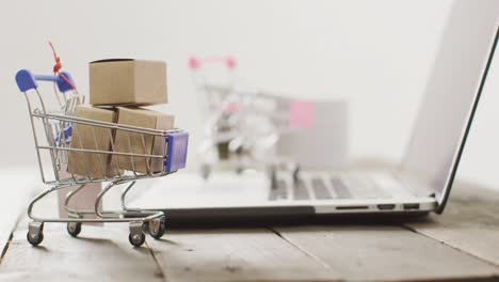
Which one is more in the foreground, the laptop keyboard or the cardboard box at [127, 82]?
cardboard box
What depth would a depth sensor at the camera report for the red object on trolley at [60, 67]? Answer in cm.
61.2
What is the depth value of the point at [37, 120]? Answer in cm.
59.2
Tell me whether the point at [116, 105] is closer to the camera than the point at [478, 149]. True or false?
True
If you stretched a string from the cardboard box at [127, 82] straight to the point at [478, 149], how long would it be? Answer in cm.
43.5
